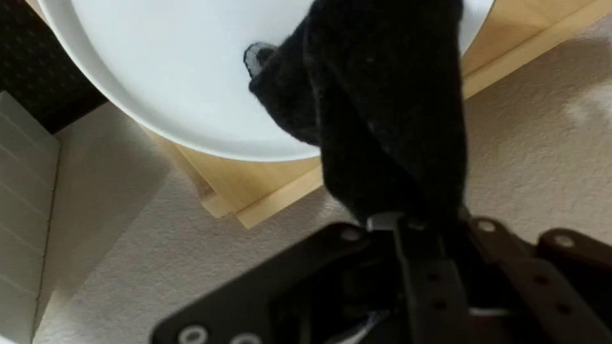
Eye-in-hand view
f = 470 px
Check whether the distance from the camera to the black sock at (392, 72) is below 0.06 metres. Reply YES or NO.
NO
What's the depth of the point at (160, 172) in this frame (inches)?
27.9 inches
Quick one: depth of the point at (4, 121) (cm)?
79.3 centimetres
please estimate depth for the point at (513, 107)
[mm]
486 millimetres
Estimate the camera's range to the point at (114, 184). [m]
0.744 metres
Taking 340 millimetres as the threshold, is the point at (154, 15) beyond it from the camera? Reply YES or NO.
NO
